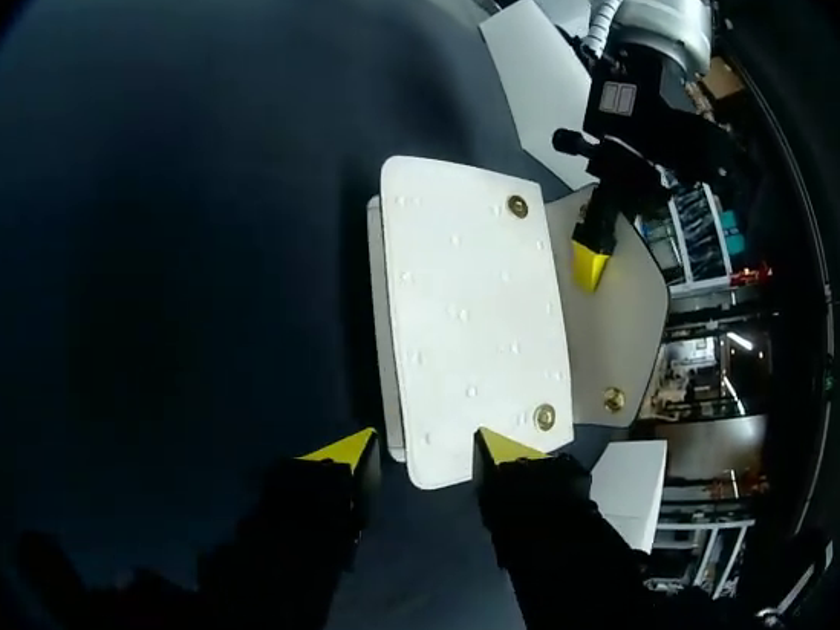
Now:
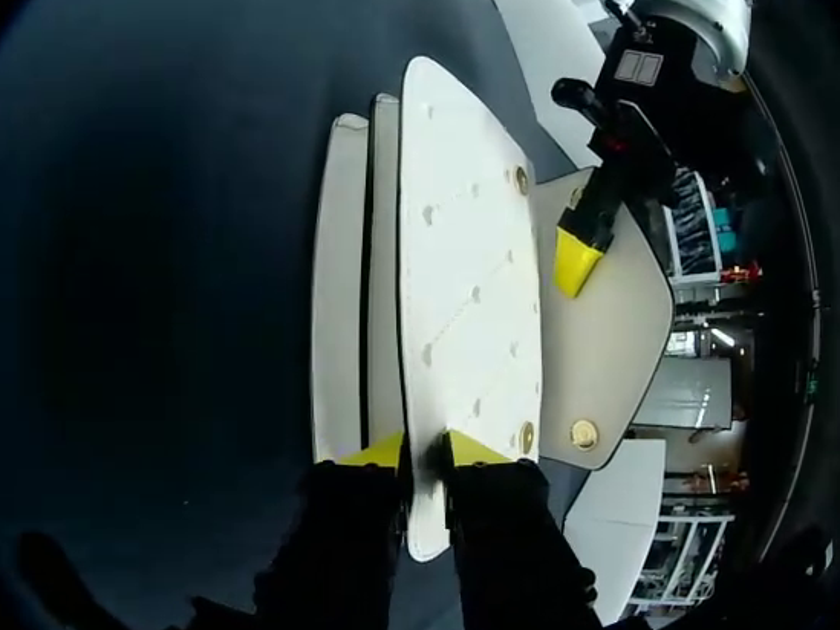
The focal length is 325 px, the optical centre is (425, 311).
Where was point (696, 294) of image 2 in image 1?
[712, 300]
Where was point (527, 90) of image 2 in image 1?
[513, 121]
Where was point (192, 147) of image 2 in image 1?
[238, 208]
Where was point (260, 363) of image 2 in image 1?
[291, 353]
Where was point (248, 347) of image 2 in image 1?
[283, 343]
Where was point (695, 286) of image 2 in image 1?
[709, 292]
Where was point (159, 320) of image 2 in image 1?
[224, 324]
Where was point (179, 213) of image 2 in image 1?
[235, 254]
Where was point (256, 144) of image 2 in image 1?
[283, 204]
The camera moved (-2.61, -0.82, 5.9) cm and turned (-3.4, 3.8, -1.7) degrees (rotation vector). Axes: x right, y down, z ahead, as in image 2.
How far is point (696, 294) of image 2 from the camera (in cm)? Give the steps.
In image 1: (712, 300)
Lens distortion: too large to triangulate
Depth: about 181.9 cm
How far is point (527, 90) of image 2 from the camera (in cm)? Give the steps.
In image 1: (513, 121)
Lens distortion: too large to triangulate
Depth: about 39.7 cm
